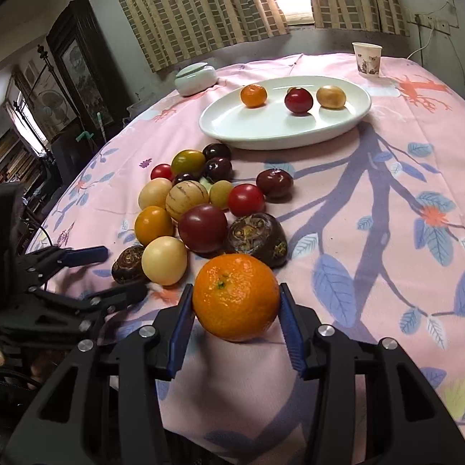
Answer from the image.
[request] Which way, closer to the camera or farther from it, must the white plate at <269, 126> be carried to arrive at the small orange mandarin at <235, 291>?
[reply] Closer.
[request] Is the width of the small orange mandarin greater than 1 in? Yes or no?
[reply] Yes.
[request] Judging by the image, which way, down or up, should the small orange mandarin go to reach the white plate at <269, 126>?
[reply] Up.
